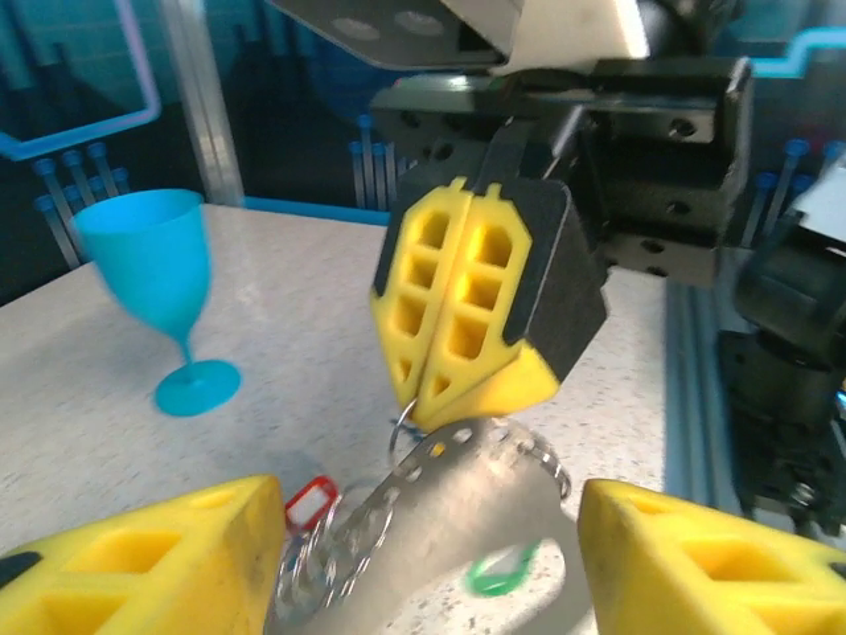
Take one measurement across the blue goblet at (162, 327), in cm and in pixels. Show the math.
Real size ≈ 18.2 cm
Edges: (134, 194), (182, 416)
Size in the image = √((182 - 134)² + (416 - 194)²) = 227 px
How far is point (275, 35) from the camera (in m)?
0.719
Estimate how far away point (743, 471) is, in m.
0.349
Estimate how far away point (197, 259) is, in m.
0.375
